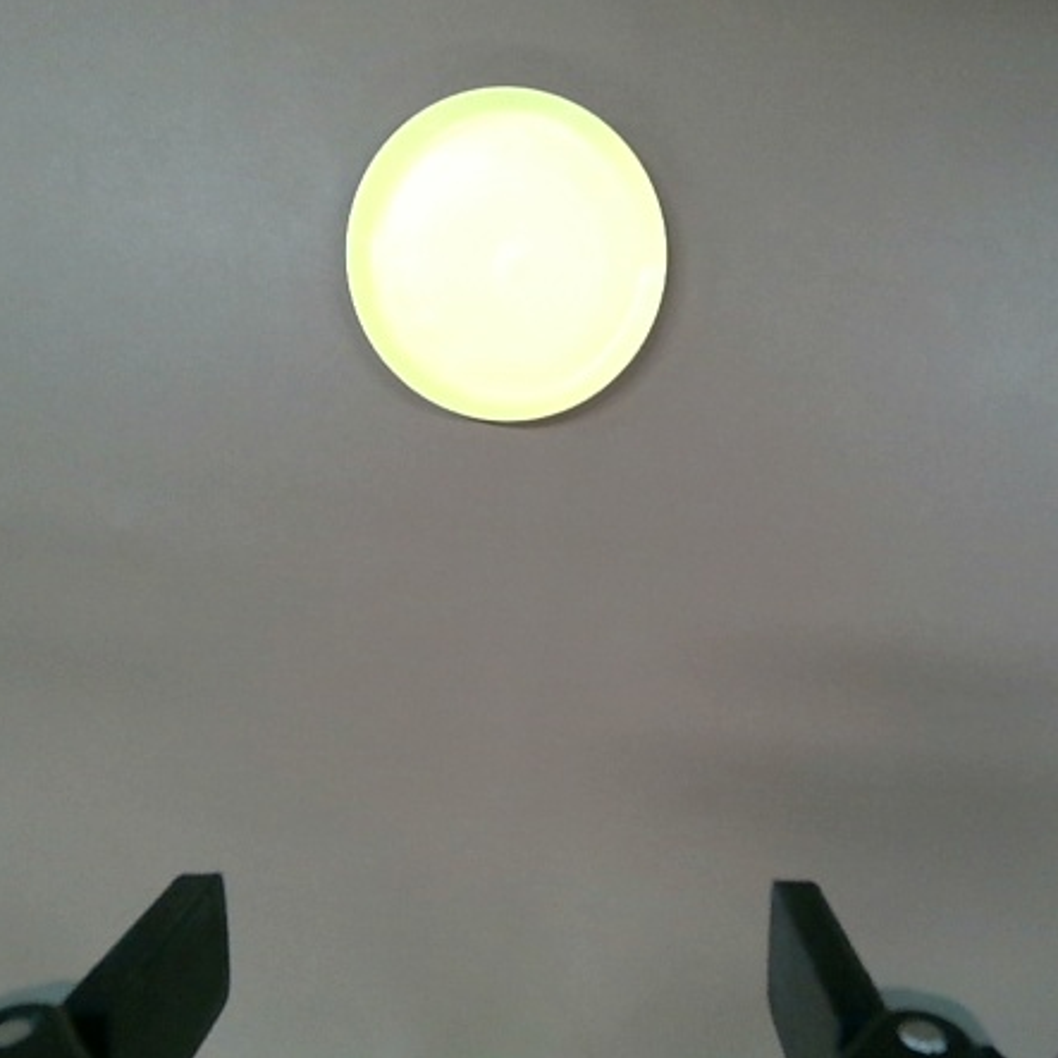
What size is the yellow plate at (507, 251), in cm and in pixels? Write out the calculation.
Physical size ~ 18.7 cm
Edges: (506, 87), (506, 421)
Size in the image = 421 - 87 = 334 px
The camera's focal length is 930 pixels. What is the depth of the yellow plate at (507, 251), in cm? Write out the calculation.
Depth = focal length * physical size / size in the image = 930 * 18.7 / 334 = 52.1 cm
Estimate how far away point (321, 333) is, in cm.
56.0
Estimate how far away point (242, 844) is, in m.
0.629
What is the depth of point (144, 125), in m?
0.539
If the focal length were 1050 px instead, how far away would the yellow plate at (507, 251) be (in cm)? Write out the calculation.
Depth = focal length * physical size / size in the image = 1050 * 18.7 / 334 = 58.8 cm
